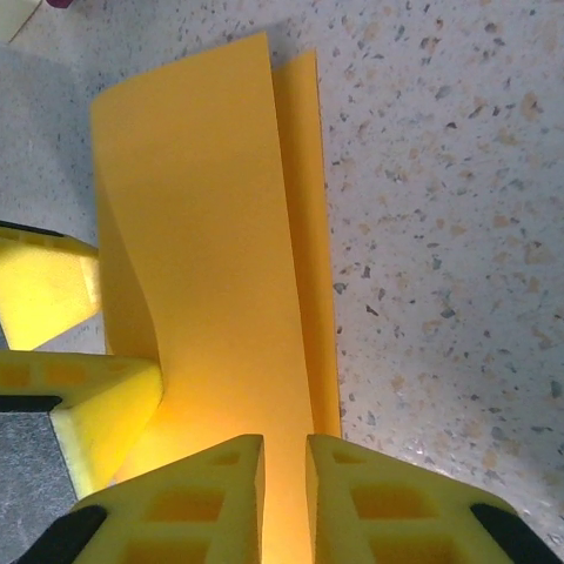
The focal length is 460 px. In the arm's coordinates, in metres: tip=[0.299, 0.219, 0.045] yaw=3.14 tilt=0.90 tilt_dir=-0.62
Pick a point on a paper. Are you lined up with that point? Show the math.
Paper: at (207, 235)
Where the gripper would land, going straight down: (386, 420)
Gap right in the picture ~ -0.050 m
Gap up in the picture ~ 0.051 m
Picture right, in the arm's axes = (cos(yaw), sin(yaw)) = (cos(3.14), sin(3.14)) = (-1.000, 0.002)
Picture up, in the arm's axes = (-sin(yaw), cos(yaw)) = (-0.002, -1.000)
Move = gap right * picture right + gap up * picture up = -0.050 * (-1.000, 0.002) + 0.051 * (-0.002, -1.000) = (0.050, -0.051) m
New position = tip + move = (0.299, 0.219) + (0.050, -0.051) = (0.349, 0.168) m
Length of the move = sqrt(0.050**2 + (-0.051)**2) = 0.071 m
Lined up (within 0.02 m)? 0.071 >= 0.02, so no
